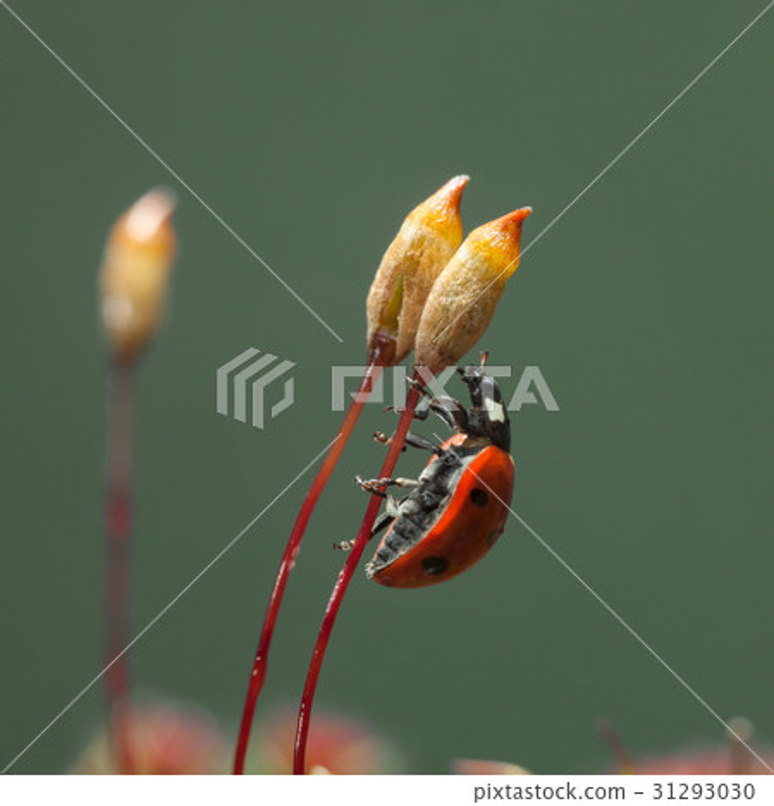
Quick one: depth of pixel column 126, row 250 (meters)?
Roughly 0.045 m from the viewpoint.
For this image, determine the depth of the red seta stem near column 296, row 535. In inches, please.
About 2.0 in.
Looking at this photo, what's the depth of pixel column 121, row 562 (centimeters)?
About 4.5 cm.
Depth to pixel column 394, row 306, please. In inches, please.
Roughly 2.1 in.
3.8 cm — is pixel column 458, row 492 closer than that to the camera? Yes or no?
No.
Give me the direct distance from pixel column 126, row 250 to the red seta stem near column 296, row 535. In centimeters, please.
Around 1.1 cm.
